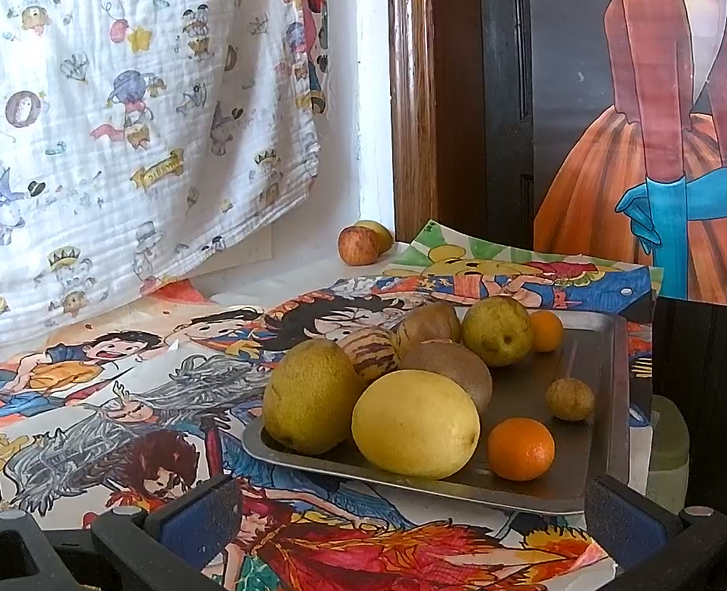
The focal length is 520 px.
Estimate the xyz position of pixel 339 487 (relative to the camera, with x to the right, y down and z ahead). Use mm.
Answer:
(-13, 94, 250)

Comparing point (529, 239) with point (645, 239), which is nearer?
point (645, 239)

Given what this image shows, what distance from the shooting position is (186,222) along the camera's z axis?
583 mm

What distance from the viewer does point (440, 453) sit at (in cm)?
22.6

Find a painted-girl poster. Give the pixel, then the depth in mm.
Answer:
(691,133), 767 mm

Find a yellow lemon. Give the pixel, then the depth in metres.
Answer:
[416, 424], 0.230 metres

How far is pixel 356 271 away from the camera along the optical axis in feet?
2.478

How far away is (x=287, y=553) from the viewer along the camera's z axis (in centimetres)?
20.0

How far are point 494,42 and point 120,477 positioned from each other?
970mm

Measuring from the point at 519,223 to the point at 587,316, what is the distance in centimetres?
57.6

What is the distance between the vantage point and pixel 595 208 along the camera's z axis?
89.6 centimetres

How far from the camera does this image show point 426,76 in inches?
30.86

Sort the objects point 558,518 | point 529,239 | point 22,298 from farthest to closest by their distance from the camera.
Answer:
1. point 529,239
2. point 22,298
3. point 558,518

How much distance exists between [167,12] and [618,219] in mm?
792

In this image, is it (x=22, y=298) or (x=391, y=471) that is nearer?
(x=391, y=471)

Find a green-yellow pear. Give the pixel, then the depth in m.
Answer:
[312, 397], 0.267 m

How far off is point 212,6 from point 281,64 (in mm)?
147

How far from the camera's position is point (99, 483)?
9.09 inches

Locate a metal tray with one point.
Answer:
[606, 374]

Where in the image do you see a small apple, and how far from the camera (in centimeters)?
[359, 245], 76.8 centimeters

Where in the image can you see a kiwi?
[457, 364]

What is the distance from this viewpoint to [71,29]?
0.411m

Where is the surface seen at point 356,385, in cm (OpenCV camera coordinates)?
(-0.4, 4.8, 28.4)
